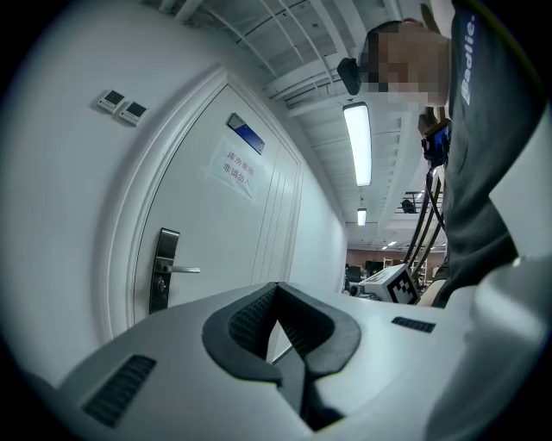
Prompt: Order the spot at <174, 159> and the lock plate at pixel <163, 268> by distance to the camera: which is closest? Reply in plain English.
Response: Comparing the spot at <174, 159> with the lock plate at pixel <163, 268>, the nearer to the camera is the lock plate at pixel <163, 268>.

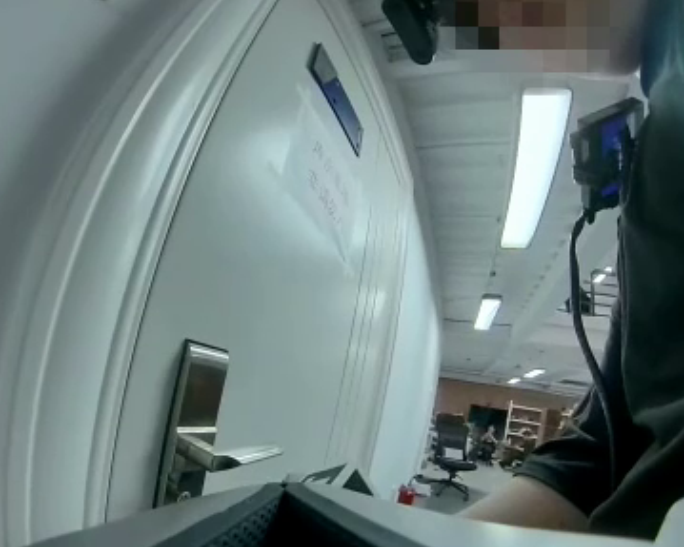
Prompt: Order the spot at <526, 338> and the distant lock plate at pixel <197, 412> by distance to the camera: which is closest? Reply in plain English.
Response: Comparing the spot at <526, 338> with the distant lock plate at pixel <197, 412>, the nearer to the camera is the distant lock plate at pixel <197, 412>.

